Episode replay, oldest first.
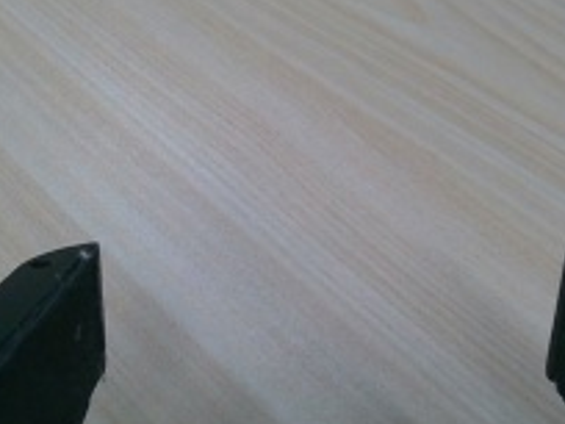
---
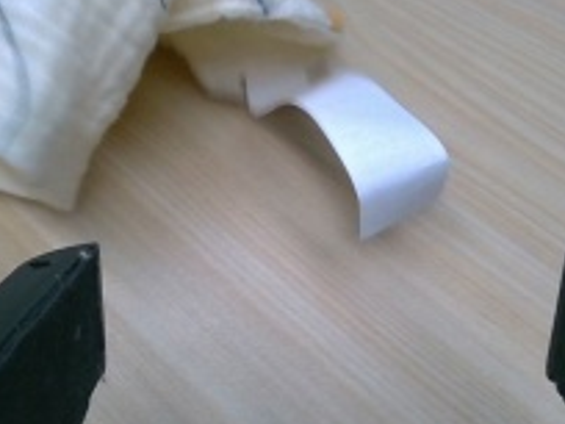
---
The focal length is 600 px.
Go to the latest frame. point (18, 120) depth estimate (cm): 15.2
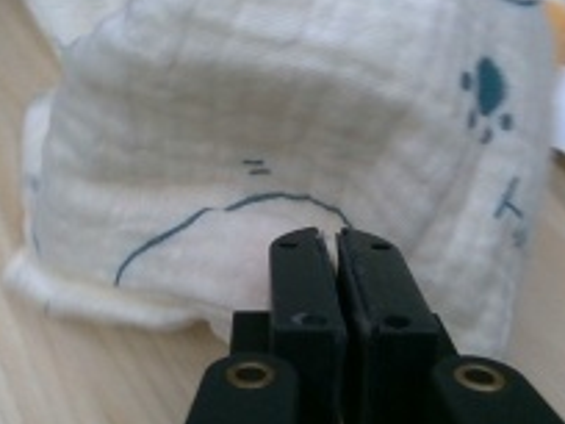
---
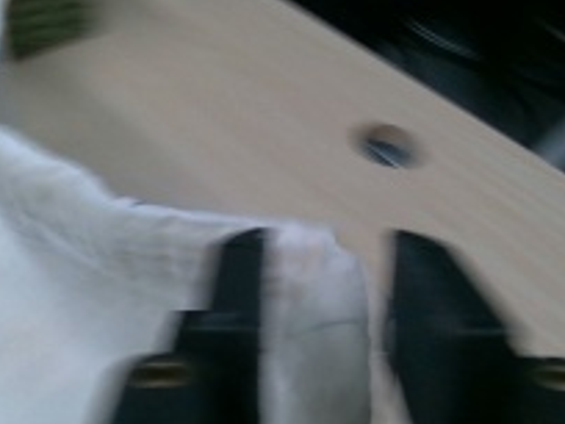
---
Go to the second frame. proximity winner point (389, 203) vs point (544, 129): point (389, 203)
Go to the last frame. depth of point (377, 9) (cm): 167.1
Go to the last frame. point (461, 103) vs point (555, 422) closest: point (555, 422)
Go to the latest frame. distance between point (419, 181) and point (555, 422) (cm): 37.2
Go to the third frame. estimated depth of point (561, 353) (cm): 14.8
